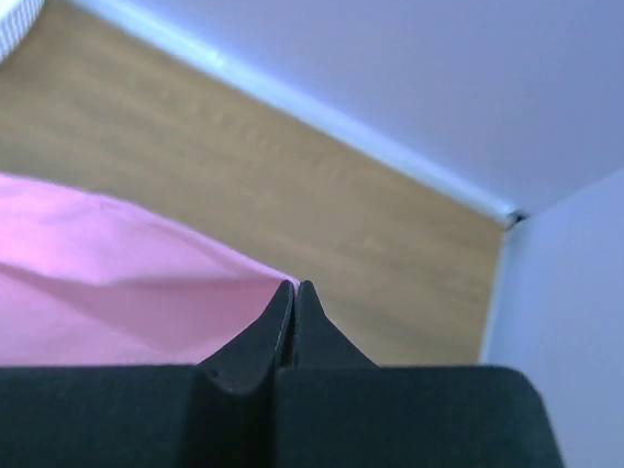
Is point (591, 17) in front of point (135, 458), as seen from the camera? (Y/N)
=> N
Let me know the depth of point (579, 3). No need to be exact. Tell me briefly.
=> From the lens, point (579, 3) is about 16 inches away.
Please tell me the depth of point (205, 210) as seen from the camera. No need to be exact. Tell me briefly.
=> The z-distance from the camera to point (205, 210) is 22 inches.
